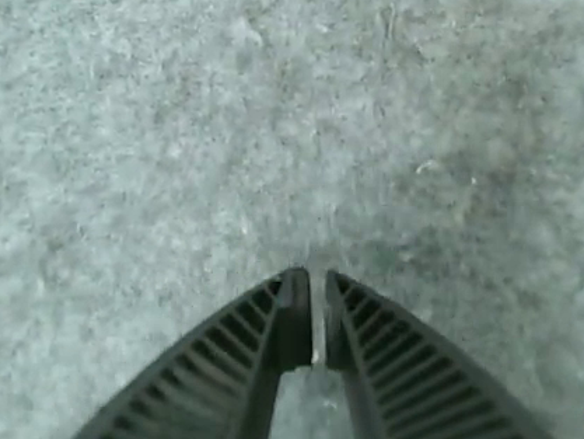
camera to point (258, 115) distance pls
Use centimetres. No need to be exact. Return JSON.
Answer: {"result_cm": 18}
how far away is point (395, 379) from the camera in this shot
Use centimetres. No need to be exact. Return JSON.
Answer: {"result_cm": 10}
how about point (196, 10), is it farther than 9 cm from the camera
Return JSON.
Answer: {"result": true}
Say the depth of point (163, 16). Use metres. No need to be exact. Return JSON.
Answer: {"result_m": 0.19}
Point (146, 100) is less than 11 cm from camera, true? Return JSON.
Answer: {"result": false}
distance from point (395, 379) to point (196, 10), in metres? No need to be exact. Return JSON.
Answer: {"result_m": 0.13}
